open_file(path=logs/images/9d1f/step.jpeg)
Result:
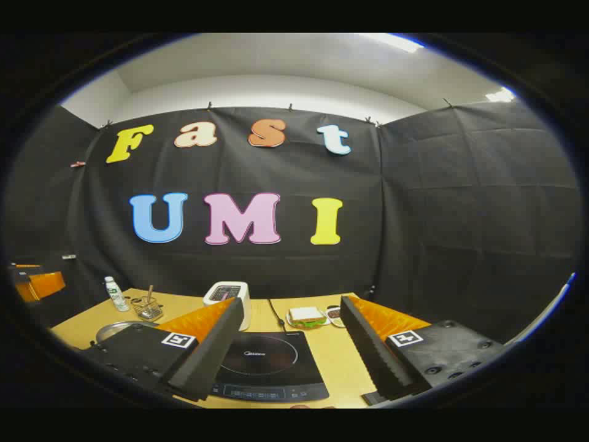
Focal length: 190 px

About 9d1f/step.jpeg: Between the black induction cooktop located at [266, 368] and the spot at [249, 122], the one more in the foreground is the black induction cooktop located at [266, 368].
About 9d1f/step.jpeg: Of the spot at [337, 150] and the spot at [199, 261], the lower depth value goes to the spot at [199, 261].
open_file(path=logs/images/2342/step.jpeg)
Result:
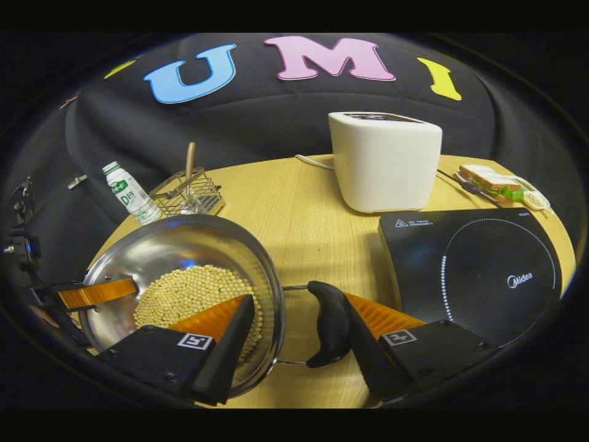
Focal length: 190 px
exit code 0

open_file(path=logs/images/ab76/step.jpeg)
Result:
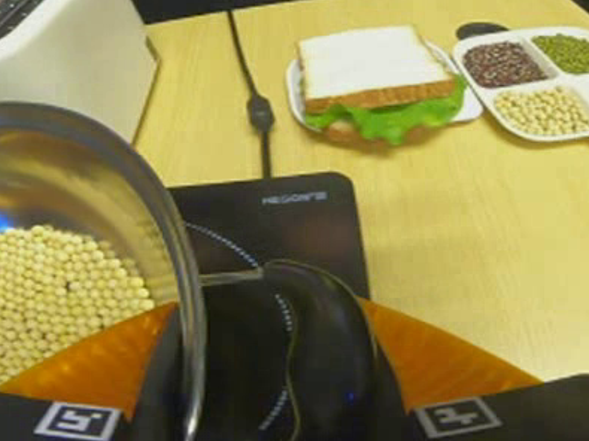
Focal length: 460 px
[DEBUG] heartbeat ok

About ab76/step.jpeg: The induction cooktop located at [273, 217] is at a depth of 23.3 centimetres.
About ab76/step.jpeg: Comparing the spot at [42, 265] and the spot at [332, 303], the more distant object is the spot at [42, 265].
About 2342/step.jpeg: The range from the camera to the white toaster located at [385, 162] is 19.2 centimetres.
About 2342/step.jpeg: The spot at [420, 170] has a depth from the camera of 18.7 centimetres.
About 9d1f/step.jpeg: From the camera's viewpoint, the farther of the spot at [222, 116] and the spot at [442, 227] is the spot at [222, 116].
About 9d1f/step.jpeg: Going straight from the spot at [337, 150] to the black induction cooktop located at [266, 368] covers 115.8 centimetres.
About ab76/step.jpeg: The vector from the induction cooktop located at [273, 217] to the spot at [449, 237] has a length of 10.5 centimetres.
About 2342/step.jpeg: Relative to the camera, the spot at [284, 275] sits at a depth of 20.5 centimetres.
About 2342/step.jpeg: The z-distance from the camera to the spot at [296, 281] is 19.6 centimetres.
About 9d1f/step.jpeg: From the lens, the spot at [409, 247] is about 85.2 centimetres away.
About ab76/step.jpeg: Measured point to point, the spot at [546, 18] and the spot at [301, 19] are 28.6 centimetres apart.
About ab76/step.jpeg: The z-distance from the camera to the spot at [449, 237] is 25.4 centimetres.
